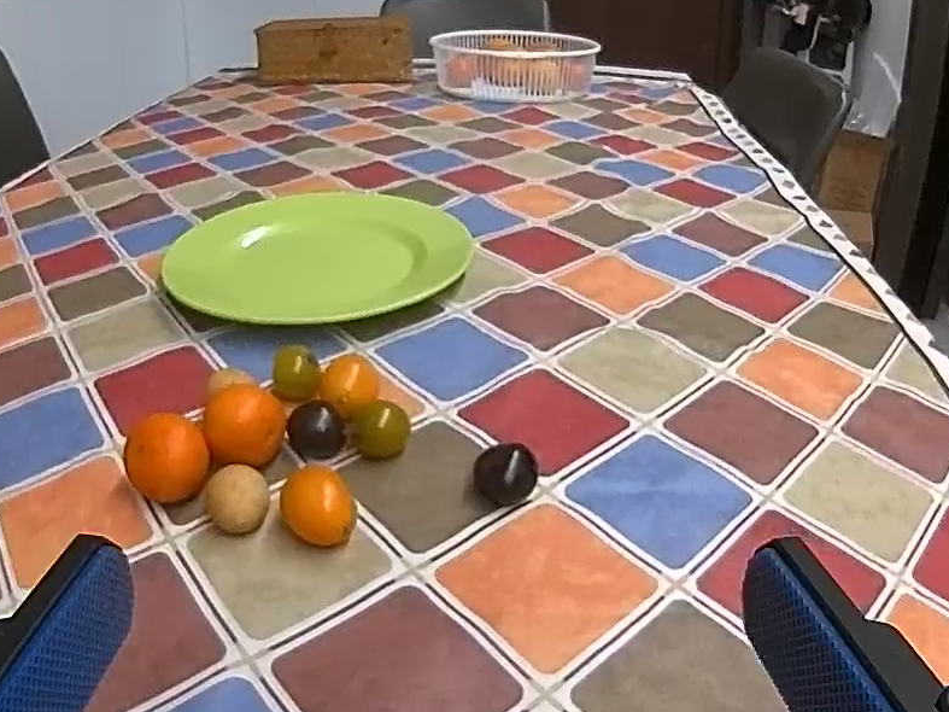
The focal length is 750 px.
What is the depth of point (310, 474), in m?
0.300
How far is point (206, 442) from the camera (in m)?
0.321
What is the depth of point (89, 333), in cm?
45.1
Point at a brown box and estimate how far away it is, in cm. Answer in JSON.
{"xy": [329, 45], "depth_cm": 113.8}
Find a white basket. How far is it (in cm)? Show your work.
Position in the image: (497, 66)
Edge pixels: (435, 65), (593, 65)
Size in pixels = 593 - 435 = 158 px
Actual size ≈ 23.1 cm
Depth = focal length · actual size / size in pixels = 750 · 23.1 / 158 = 109.7 cm
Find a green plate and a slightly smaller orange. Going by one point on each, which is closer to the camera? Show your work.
Green plate: at (296, 257), depth ≈ 54.0 cm
Slightly smaller orange: at (242, 421), depth ≈ 32.2 cm
Comparison: 32.2 < 54.0
Closer to the camera: slightly smaller orange
